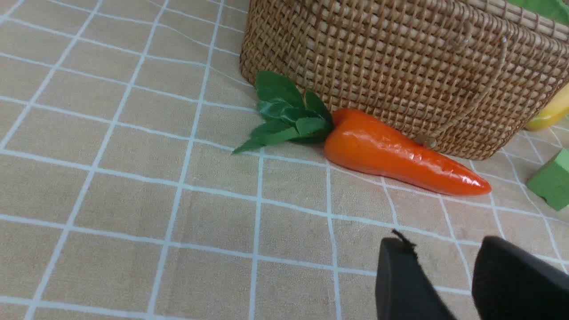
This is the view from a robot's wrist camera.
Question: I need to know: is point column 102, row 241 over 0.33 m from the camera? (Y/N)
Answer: N

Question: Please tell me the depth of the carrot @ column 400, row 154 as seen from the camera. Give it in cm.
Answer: 29.3

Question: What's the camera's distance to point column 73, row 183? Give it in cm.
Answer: 21.6

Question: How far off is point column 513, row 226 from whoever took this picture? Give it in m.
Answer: 0.330

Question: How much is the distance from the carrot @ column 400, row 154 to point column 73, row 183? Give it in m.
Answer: 0.213

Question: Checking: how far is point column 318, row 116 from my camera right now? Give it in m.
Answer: 0.299

